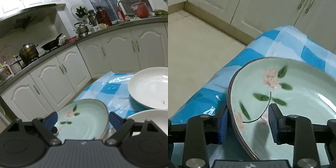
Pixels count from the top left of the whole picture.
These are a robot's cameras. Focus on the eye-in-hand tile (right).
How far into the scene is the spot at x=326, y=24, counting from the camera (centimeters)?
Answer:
113.2 cm
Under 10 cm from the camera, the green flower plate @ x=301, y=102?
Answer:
No
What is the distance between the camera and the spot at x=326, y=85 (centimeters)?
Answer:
22.9 cm
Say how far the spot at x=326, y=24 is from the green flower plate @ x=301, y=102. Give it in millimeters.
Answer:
1088 mm
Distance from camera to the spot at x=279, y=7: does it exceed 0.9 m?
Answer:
Yes
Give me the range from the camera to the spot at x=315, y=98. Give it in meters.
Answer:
0.223 m
